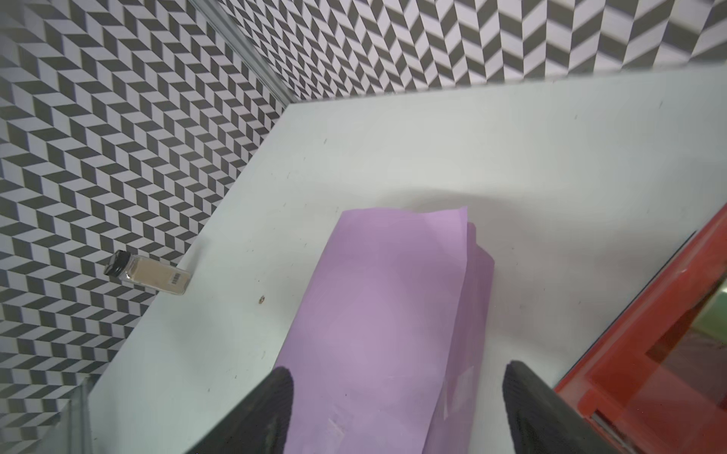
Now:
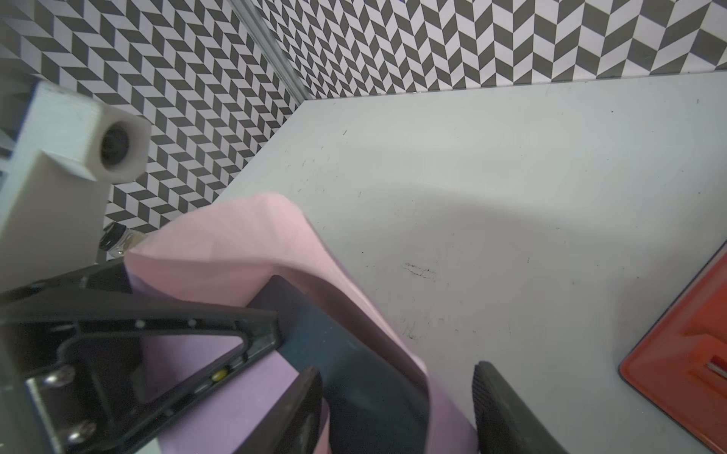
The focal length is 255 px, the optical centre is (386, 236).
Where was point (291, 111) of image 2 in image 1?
[278, 115]
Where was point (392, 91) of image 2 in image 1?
[371, 91]
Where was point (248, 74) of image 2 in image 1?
[231, 84]
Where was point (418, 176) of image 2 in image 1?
[392, 189]
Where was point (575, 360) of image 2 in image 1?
hidden
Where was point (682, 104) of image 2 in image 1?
[650, 103]
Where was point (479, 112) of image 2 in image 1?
[452, 115]
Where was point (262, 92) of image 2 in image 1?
[247, 100]
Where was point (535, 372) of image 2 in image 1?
[484, 393]
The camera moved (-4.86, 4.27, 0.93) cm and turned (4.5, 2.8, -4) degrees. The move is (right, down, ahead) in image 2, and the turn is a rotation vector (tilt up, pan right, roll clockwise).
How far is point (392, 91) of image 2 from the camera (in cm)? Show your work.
Match in image 1: (371, 91)
Lens distortion: small, but non-square pixels can throw off triangulation
Depth ≈ 50.0 cm
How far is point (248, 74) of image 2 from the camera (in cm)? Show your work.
Match in image 1: (231, 84)
Lens distortion: small, but non-square pixels can throw off triangulation
Depth ≈ 59.9 cm
